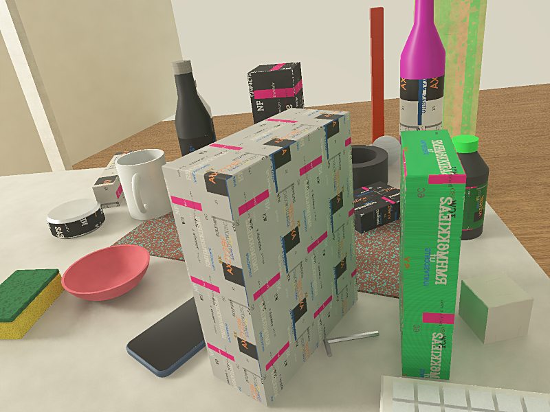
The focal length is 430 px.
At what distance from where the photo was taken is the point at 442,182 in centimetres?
28.9

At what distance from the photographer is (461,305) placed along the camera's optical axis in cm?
42.5

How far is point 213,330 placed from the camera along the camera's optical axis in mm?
365

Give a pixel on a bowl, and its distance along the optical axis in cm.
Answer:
(106, 272), 57.4 cm

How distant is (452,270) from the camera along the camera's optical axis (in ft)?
1.044

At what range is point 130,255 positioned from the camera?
582 mm

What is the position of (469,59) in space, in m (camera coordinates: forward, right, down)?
(2.126, 0.957, -0.723)

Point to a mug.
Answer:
(145, 182)

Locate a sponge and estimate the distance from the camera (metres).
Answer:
(27, 299), 0.494 metres

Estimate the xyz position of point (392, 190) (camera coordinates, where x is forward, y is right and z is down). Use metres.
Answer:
(0.636, 0.174, -0.023)

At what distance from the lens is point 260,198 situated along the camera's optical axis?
0.303 metres

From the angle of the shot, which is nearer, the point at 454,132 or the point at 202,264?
the point at 202,264

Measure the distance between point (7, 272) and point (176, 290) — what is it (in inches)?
10.90

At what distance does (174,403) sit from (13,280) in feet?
0.967

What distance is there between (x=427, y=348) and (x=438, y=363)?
0.72 inches

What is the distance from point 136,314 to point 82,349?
2.63 inches

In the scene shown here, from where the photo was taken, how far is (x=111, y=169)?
32.81 inches

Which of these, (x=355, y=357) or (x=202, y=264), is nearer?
(x=202, y=264)

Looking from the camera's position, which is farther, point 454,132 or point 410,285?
point 454,132

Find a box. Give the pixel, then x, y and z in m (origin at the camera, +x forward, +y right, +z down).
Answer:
(429,250), at (0.315, 0.113, 0.032)

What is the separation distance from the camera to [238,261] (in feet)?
0.987
